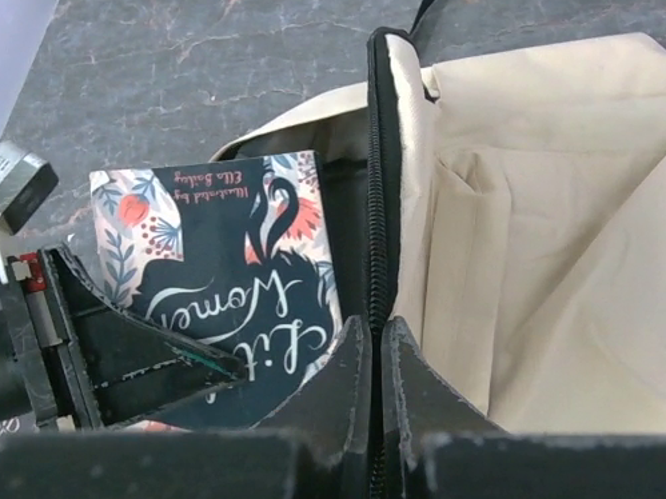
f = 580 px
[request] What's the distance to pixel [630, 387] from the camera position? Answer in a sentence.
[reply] The photo places pixel [630, 387] at a depth of 12.1 inches.
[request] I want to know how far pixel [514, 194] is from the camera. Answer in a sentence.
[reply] Pixel [514, 194] is at a depth of 14.3 inches.
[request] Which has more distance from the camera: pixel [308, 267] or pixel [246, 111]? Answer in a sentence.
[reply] Looking at pixel [246, 111] and pixel [308, 267], the one further back is pixel [246, 111].
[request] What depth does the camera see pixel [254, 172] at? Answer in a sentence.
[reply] The distance between the lens and pixel [254, 172] is 13.9 inches.
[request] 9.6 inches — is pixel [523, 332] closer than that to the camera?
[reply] Nope
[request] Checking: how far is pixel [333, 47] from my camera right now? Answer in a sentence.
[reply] Pixel [333, 47] is at a depth of 20.4 inches.
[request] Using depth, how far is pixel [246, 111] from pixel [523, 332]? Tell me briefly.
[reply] Straight-line distance, pixel [246, 111] to pixel [523, 332]: 13.2 inches.
